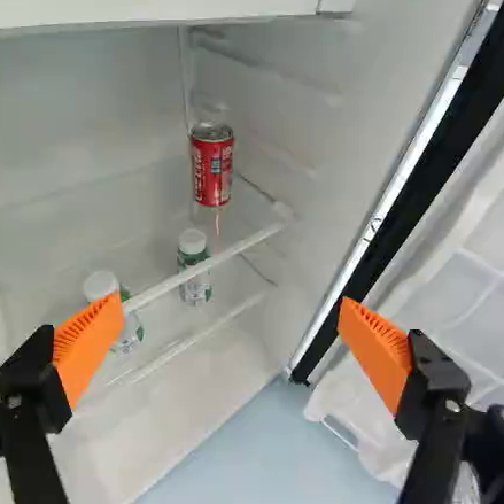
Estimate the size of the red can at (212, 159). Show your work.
Real span ≈ 10.9 cm
Endpoints: (212, 123), (212, 206)
Span in pixels = 206 − 123 = 83 px
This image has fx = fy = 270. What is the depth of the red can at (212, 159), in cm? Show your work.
Distance = focal length × real span / span in pixels = 270 × 10.9 / 83 = 35.5 cm
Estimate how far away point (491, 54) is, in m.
0.186
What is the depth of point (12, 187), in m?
0.380
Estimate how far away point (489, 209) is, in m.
0.191
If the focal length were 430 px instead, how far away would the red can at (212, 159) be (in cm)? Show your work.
Distance = focal length × real span / span in pixels = 430 × 10.9 / 83 = 56.5 cm
